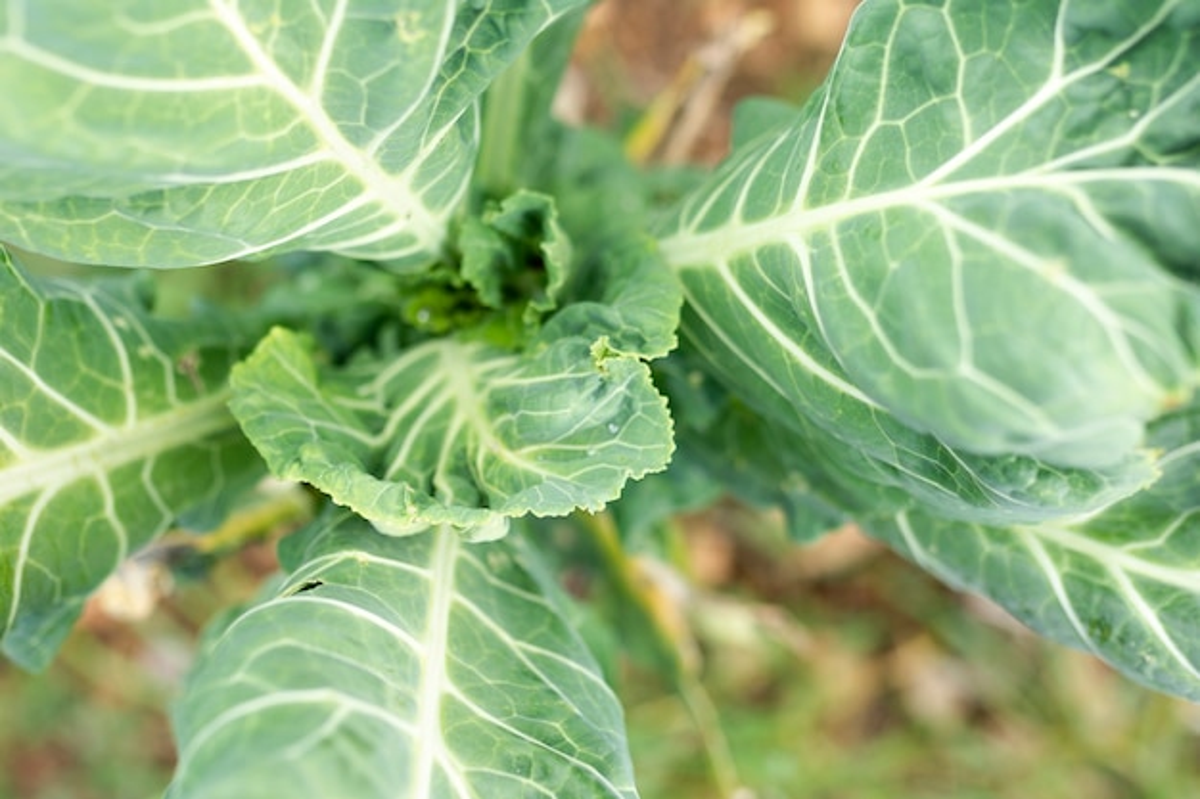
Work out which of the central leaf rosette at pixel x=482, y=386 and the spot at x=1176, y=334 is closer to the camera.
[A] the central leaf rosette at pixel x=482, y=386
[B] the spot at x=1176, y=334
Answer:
[B]
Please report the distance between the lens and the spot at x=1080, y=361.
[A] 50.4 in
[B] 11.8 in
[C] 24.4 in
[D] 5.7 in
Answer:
[B]
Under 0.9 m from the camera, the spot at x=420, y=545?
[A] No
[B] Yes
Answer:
[B]
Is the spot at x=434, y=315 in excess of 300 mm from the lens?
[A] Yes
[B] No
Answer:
[A]
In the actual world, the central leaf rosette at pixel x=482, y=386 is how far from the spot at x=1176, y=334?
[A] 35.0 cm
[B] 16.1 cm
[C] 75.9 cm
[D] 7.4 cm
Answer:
[B]
